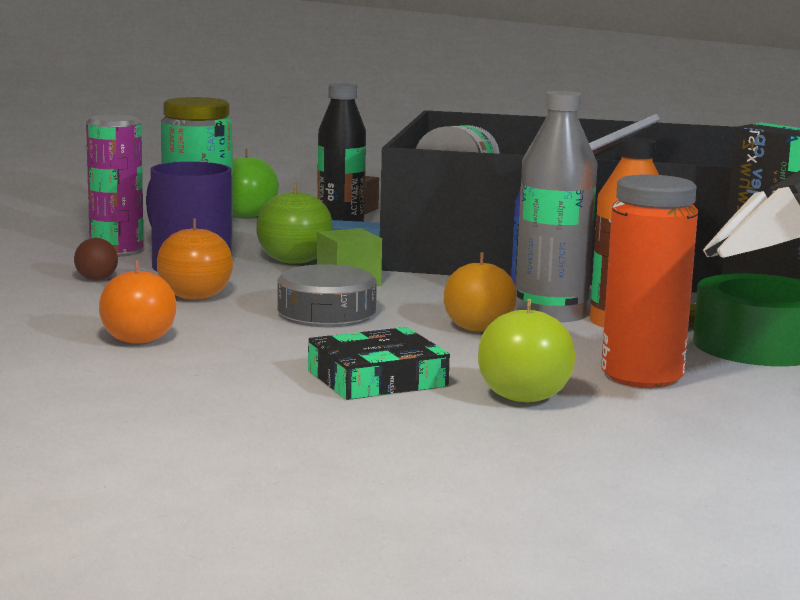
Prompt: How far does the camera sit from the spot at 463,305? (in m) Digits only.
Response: 1.21

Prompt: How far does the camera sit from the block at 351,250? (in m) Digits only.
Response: 1.35

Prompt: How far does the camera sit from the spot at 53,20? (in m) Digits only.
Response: 3.89

